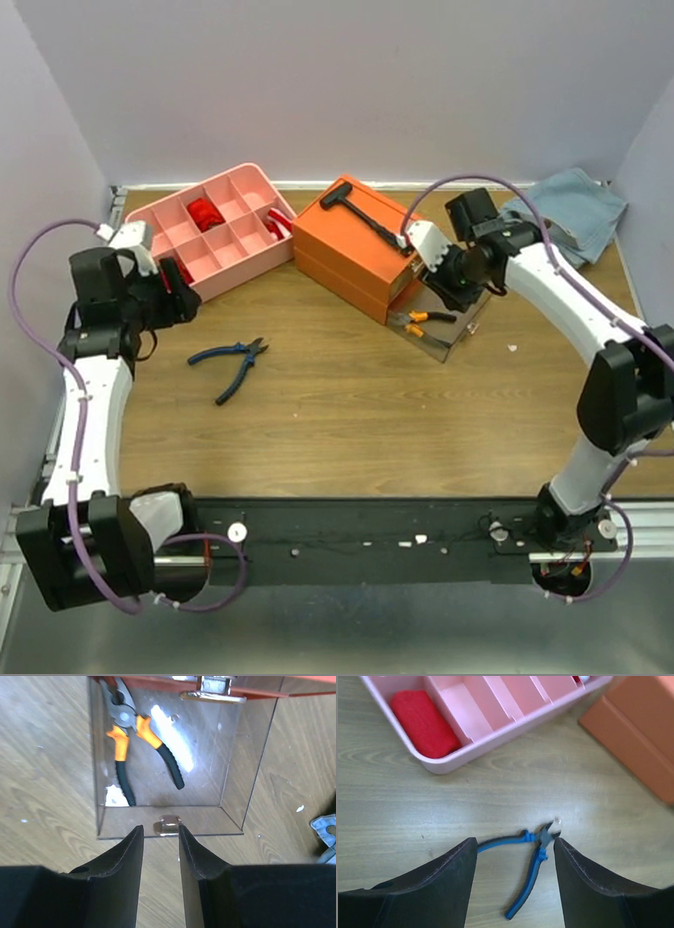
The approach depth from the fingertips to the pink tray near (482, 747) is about 6 inches.
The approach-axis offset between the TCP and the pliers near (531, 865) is 3 inches.
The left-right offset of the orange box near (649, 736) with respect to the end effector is 8 inches to the right.
